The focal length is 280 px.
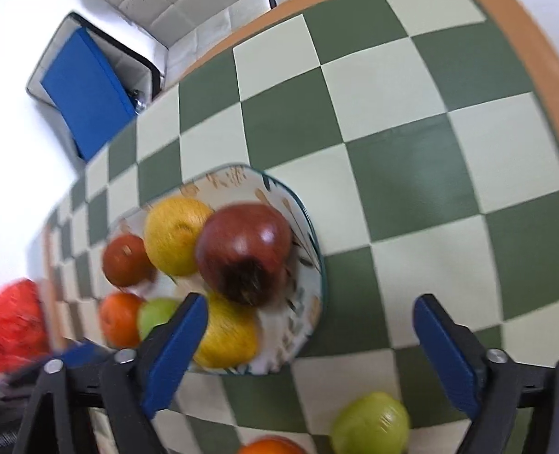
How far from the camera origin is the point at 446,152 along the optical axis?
0.535 ft

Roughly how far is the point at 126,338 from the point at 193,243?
149 mm

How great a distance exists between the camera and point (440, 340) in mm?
82

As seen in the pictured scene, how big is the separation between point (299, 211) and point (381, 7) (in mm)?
200

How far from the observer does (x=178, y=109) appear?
0.942ft

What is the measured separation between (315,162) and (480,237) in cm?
13.0

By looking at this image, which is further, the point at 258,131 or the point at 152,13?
the point at 152,13

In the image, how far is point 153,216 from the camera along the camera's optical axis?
194 millimetres

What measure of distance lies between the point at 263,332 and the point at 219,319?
0.152 feet

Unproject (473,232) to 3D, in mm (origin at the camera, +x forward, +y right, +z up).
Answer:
(153, 125, -5)

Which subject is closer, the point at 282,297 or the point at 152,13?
the point at 282,297

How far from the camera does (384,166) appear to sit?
7.22 inches

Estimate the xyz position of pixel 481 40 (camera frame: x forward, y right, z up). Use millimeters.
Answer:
(145, 156, 149)

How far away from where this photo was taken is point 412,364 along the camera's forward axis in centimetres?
16.6

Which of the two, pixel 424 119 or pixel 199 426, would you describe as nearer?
pixel 424 119

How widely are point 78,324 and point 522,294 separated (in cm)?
61.4

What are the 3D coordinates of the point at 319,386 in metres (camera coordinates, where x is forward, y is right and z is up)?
(0.197, 0.029, -0.125)

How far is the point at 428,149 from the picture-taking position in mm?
169

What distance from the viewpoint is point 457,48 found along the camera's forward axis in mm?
156

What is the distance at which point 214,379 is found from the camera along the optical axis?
0.805ft

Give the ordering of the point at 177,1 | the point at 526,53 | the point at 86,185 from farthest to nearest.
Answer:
the point at 177,1
the point at 86,185
the point at 526,53

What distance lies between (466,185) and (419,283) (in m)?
0.073

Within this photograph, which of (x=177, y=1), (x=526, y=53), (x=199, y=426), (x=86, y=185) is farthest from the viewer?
(x=177, y=1)
